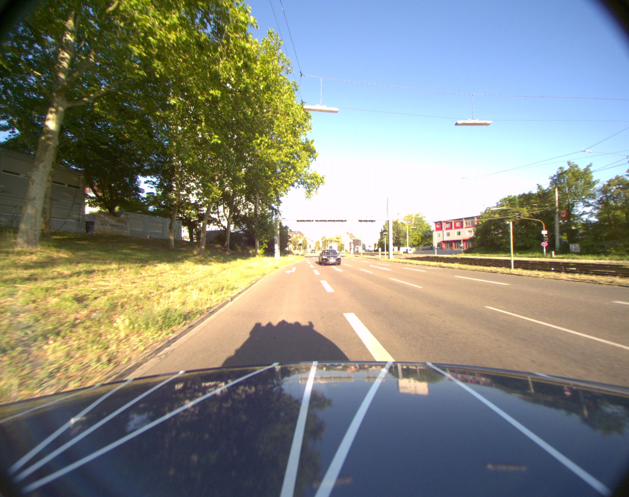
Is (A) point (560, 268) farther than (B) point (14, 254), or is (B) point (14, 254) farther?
(A) point (560, 268)

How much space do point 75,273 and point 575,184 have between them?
5688 centimetres

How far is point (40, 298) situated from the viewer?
17.8ft

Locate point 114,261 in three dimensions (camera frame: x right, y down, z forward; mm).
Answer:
(-9647, 528, 10572)

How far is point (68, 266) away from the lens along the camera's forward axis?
27.7ft

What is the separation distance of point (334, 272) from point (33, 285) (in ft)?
43.2

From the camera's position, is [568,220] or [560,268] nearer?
[560,268]

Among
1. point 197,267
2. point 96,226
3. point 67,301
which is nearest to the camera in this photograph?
point 67,301

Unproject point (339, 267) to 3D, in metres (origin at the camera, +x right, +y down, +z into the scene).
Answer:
(2.11, 1.48, 19.58)

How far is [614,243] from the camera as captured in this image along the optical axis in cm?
2956

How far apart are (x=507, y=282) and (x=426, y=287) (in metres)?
4.46

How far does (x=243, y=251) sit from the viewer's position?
39451 mm

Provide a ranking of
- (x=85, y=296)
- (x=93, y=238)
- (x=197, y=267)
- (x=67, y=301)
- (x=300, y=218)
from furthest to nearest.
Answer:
(x=300, y=218) → (x=93, y=238) → (x=197, y=267) → (x=85, y=296) → (x=67, y=301)

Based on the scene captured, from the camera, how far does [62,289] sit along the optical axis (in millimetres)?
6408

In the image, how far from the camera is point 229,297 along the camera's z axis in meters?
7.88

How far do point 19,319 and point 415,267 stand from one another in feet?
68.1

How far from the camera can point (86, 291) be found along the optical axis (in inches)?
263

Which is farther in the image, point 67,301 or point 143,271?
point 143,271

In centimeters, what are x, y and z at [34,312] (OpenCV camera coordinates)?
(-614, 134, 481)

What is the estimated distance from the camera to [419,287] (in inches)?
370

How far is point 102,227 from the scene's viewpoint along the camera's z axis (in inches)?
796

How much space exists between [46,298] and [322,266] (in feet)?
59.7

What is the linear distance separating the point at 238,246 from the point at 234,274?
84.6 ft
